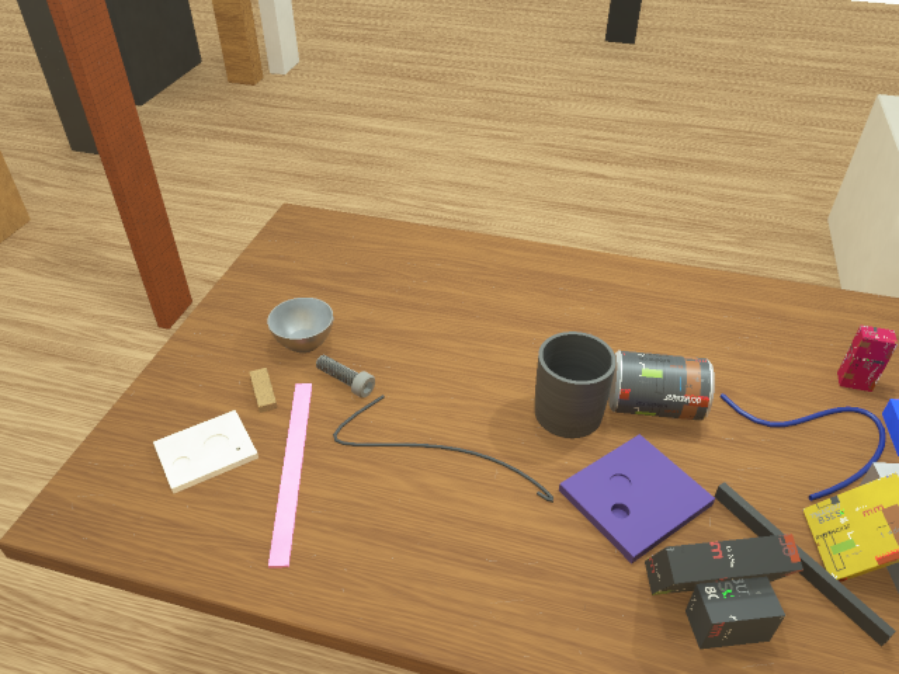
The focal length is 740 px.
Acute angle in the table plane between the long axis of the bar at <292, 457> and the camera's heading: 3°
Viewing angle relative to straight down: 48°
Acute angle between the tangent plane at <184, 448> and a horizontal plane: 0°
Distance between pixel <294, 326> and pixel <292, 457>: 22.2 centimetres
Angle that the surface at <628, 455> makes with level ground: 0°
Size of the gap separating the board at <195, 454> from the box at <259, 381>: 2.5 centimetres
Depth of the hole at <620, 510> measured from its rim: 1.0 centimetres
